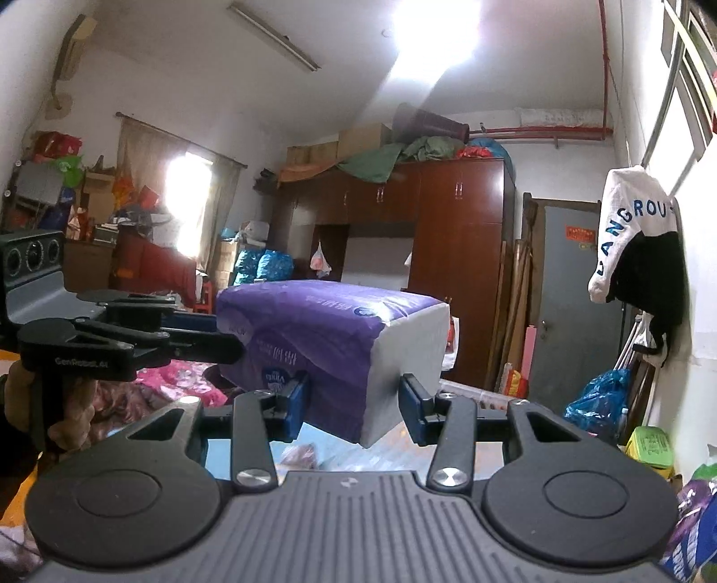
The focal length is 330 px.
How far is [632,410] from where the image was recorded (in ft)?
3.684

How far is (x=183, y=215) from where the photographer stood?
3259mm

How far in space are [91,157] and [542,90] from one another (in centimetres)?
442.6

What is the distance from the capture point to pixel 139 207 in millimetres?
2604

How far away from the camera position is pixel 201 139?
131.43 inches

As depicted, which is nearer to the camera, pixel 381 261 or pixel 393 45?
pixel 393 45

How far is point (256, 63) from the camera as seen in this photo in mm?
2766

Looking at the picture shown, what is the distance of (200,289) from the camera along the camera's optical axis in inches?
137.33

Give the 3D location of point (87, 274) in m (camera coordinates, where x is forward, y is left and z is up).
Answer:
(2.200, 2.300, 0.234)

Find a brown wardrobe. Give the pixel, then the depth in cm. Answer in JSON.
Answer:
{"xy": [456, 233], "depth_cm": 261.2}

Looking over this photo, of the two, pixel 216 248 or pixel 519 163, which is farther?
pixel 216 248

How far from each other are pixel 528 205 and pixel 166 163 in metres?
3.747

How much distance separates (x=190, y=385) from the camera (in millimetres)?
1205

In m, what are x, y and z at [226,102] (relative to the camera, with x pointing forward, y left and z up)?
(3.433, 1.590, 2.476)

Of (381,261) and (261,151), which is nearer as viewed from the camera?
(381,261)

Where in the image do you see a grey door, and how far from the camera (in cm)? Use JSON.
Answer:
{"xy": [569, 305], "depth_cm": 231.0}

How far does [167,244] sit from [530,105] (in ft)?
12.674

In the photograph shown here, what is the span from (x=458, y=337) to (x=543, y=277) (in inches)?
35.37

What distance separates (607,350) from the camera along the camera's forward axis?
82.81 inches
